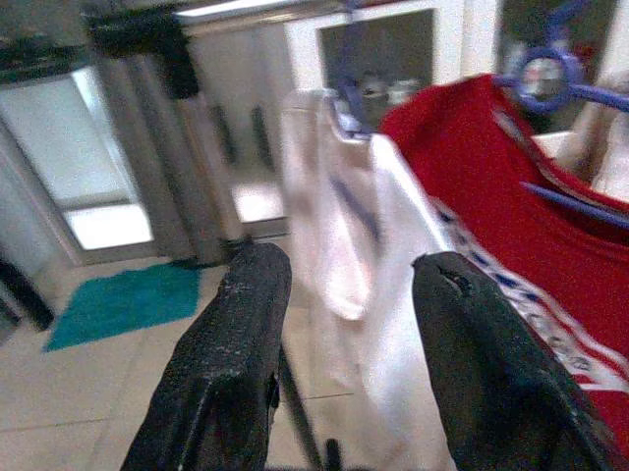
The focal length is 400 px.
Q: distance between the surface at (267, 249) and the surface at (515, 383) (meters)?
0.058 m
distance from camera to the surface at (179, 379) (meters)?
0.061 m
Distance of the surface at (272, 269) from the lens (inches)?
3.4 in
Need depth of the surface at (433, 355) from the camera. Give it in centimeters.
8.9 cm
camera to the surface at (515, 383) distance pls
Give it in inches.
2.4 in
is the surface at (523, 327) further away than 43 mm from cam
yes
